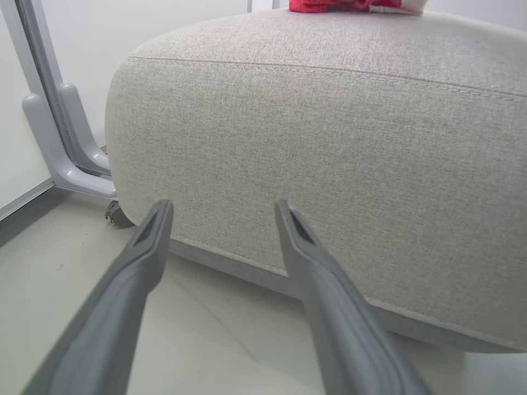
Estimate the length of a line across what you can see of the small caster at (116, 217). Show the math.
Physical span ~ 5.7 cm
Edges: (108, 205), (124, 228)
Span in the image = sqrt((124 - 108)**2 + (228 - 205)**2) = 28 px
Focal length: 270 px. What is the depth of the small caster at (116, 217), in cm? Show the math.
Distance = focal length * physical span / span in the image = 270 * 5.7 / 28 = 55.0 cm
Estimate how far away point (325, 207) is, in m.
0.246
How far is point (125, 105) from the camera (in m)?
0.296
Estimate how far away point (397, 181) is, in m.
0.211
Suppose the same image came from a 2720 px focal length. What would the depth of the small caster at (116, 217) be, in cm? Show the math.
Distance = focal length * physical span / span in the image = 2720 * 5.7 / 28 = 553.7 cm
